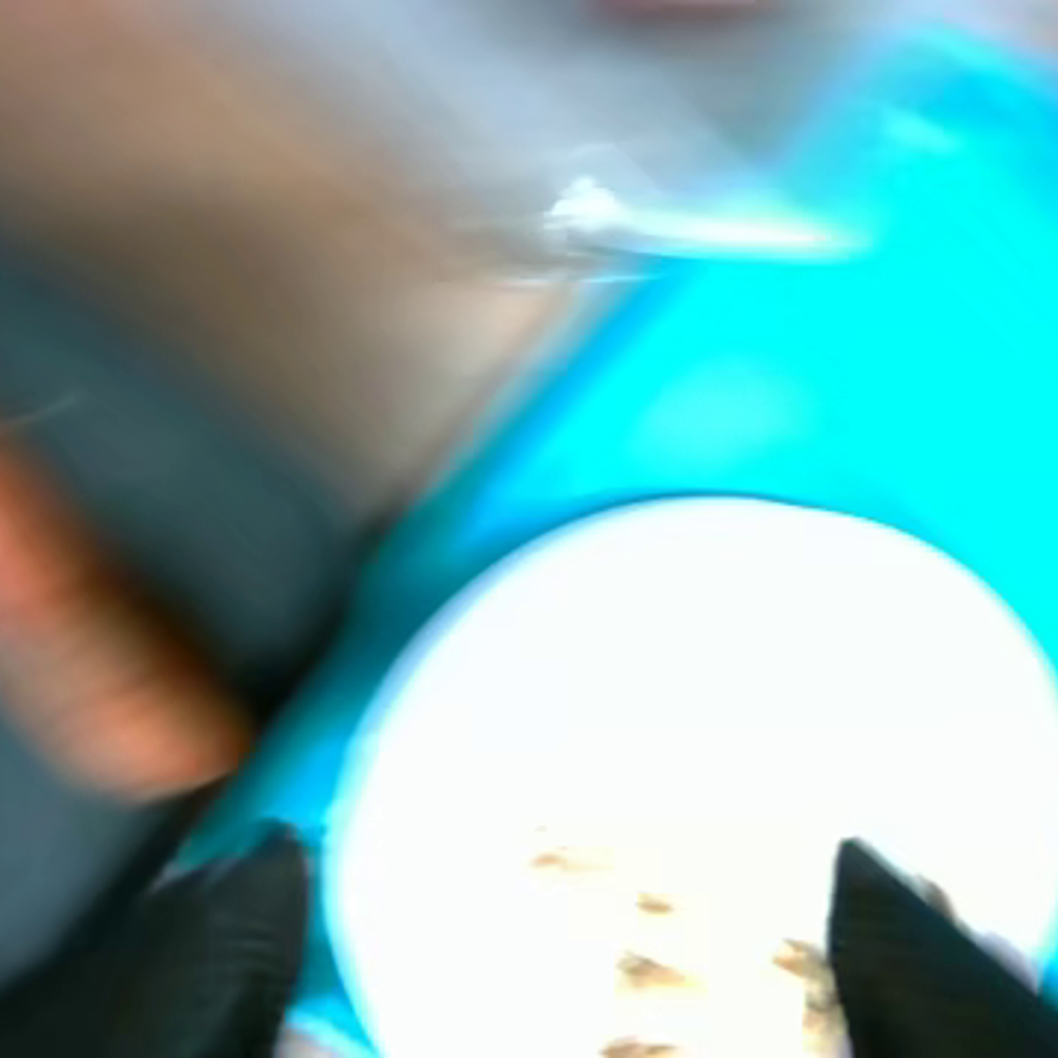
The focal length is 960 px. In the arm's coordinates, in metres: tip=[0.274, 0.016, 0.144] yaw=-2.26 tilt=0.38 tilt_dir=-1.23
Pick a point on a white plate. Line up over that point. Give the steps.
White plate: pixel (733, 680)
Going straight down, the gripper lands at: (443, 589)
Offset right in the image ≈ 0.074 m
Offset up in the image ≈ -0.025 m
Image right, in the arm's axes = (cos(yaw), sin(yaw)) = (cos(-2.26), sin(-2.26)) = (-0.636, -0.772)
Image up, in the arm's axes = (-sin(yaw), cos(yaw)) = (0.772, -0.636)
Move = offset right · image right + offset up · image up = 0.074 · (-0.636, -0.772) + (-0.025) · (0.772, -0.636) = (-0.066, -0.041) m
Goal = tip + move = (0.274, 0.016) + (-0.066, -0.041) = (0.208, -0.025) m
Distance to move = √((-0.066)² + (-0.041)²) = 0.078 m
Lined up already (within 0.02 m)? 0.078 ≥ 0.02, so no
